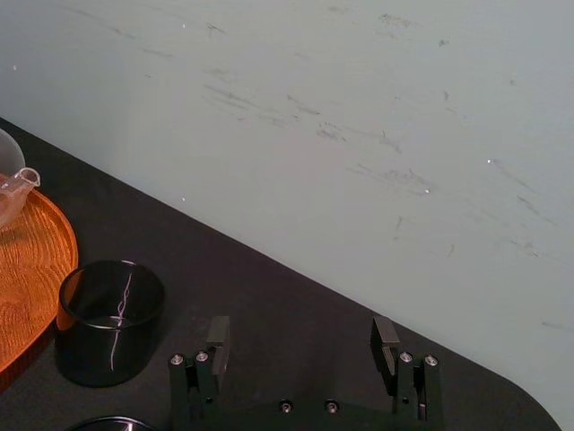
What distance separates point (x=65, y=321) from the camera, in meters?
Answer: Roughly 0.216 meters.
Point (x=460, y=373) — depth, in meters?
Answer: Close to 0.387 meters.
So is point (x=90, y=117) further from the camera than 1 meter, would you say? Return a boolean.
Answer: false
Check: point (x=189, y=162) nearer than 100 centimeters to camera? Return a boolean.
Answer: true
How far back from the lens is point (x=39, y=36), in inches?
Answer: About 17.9 inches.
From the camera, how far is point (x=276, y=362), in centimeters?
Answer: I'd say 30.5 centimeters.
